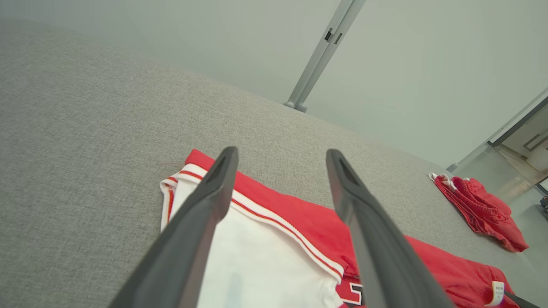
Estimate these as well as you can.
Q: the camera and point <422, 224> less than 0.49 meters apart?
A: Yes.
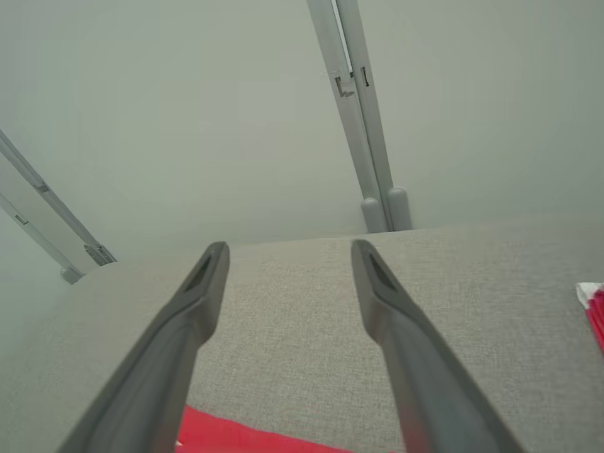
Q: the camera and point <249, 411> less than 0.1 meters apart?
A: No.
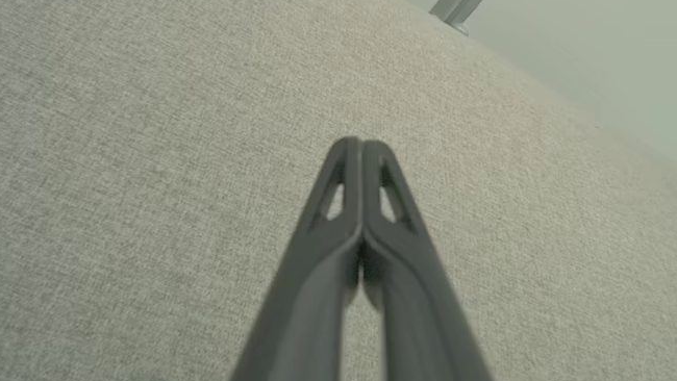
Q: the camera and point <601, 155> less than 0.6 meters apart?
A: Yes.
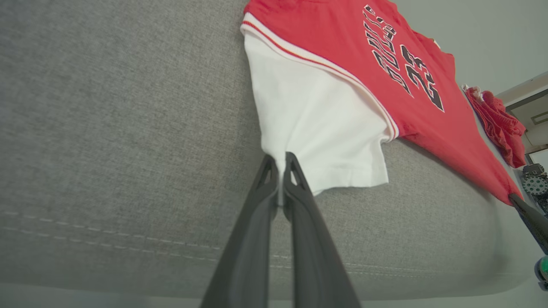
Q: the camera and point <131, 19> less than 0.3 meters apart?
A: Yes.
